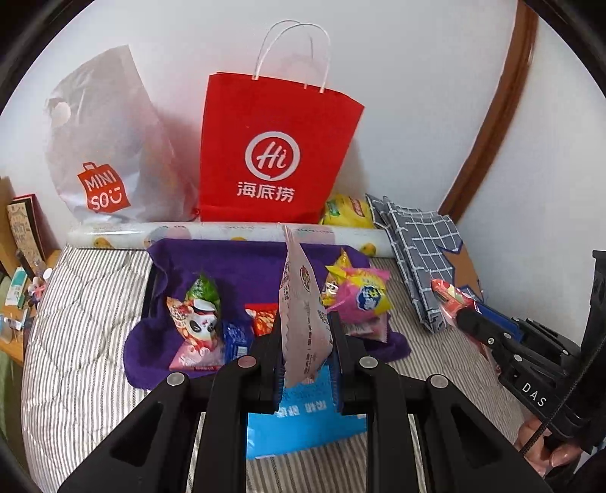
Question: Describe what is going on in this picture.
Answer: A black gripper holds a pale printed packet above a purple cloth scattered with colourful snack packets, with shopping bags standing against the wall behind and a second gripper held by a hand at the right.

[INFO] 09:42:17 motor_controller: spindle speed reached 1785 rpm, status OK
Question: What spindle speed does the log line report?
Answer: 1785 rpm

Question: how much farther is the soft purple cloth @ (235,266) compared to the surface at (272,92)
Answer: 9.8cm

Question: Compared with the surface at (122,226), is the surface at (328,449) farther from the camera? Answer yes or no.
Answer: No

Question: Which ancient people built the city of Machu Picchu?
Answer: The Inca built Machu Picchu.

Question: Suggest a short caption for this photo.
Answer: Gripper picking up snack packets

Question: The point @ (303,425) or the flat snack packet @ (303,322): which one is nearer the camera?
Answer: The flat snack packet

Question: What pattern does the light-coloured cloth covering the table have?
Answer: It has thin dark stripes on a pale background.

